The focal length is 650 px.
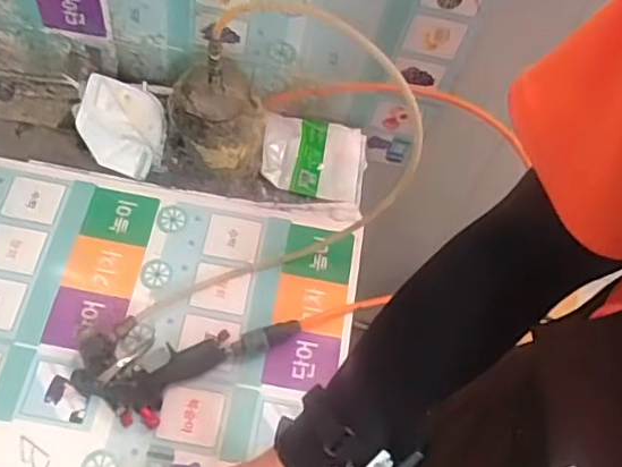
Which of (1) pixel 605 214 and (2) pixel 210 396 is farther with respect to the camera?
(2) pixel 210 396

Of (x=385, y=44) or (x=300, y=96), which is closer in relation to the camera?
(x=385, y=44)

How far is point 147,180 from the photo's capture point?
860 millimetres

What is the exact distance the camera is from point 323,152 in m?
0.94

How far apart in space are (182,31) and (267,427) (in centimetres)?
50.8

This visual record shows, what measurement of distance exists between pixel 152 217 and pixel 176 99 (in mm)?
155

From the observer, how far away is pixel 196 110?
2.576 feet

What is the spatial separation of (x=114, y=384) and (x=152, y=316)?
0.09 metres

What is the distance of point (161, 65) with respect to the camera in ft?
2.94

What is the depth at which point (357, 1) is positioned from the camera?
30.48 inches

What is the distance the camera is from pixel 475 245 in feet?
1.56

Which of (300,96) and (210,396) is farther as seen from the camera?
(300,96)

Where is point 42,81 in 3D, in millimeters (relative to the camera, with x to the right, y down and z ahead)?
(-381, -216, 908)

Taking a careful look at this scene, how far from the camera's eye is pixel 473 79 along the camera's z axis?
861 mm

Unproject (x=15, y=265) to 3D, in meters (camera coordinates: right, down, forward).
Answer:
(-0.358, 0.039, 0.773)

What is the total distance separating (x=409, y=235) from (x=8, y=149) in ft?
2.20

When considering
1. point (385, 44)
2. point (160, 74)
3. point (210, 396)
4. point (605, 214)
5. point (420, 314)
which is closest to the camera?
point (605, 214)

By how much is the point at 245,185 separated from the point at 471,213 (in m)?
0.44

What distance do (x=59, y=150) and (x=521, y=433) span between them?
0.69m

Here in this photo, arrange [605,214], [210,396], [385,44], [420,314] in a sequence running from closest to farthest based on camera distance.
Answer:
[605,214]
[420,314]
[210,396]
[385,44]

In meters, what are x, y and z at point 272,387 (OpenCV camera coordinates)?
(-0.045, 0.177, 0.747)

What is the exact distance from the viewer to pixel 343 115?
962 mm

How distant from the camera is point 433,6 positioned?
30.32 inches
